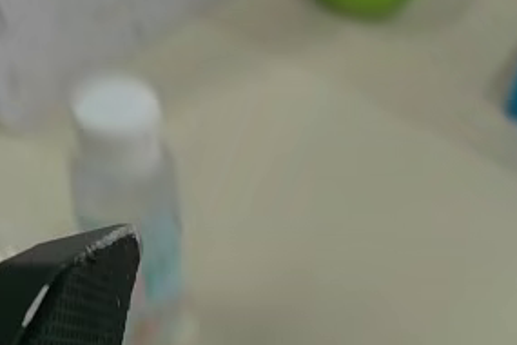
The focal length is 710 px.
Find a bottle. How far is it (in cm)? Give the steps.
Location: (124, 182)
Opposite edges: (79, 221), (178, 210)
Size in the image = sqrt((178 - 79)^2 + (221 - 210)^2) = 100 px
Real size: about 2.8 cm
Distance = focal length * real size / size in the image = 710 * 2.8 / 100 = 19.9 cm
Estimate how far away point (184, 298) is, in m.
0.263
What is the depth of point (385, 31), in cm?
40.9
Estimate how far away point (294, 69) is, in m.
0.374
